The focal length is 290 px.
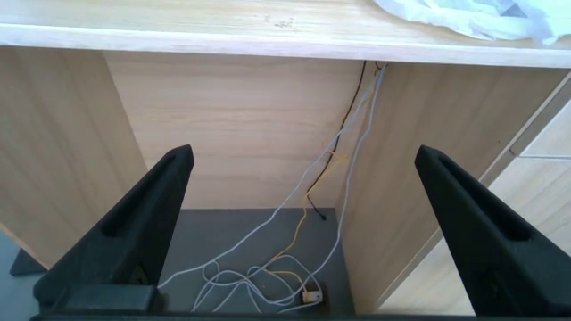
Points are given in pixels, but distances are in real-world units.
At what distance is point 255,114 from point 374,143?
1.176ft

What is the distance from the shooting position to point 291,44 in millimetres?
253

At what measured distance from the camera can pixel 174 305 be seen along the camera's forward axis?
975mm

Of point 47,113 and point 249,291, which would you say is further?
point 249,291

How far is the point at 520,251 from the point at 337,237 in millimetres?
1113

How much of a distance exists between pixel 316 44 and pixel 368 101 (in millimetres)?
632

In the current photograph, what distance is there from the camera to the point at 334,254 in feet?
3.664

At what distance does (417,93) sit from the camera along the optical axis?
61.6 centimetres

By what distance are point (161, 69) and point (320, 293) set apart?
2.857ft

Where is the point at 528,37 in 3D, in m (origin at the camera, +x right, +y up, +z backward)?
(0.227, 0.124, -0.269)

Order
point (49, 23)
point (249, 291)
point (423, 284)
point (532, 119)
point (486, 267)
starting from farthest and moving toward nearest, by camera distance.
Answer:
point (249, 291) > point (423, 284) > point (532, 119) > point (49, 23) > point (486, 267)

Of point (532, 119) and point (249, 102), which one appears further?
point (249, 102)

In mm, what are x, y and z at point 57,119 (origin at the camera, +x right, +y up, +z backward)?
(-450, 100, -568)

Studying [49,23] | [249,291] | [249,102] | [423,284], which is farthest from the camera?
[249,291]

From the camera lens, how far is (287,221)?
118.3cm

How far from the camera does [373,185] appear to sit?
33.26 inches

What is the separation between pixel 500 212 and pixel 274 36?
22.2 centimetres

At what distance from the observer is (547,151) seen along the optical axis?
1.290 ft

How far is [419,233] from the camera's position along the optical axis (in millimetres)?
617

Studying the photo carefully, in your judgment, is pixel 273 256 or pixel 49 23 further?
pixel 273 256

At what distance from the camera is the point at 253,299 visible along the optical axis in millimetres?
999

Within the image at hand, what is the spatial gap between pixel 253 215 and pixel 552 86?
999mm

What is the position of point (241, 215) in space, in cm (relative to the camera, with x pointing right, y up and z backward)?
(-17.9, -18.6, -118.7)
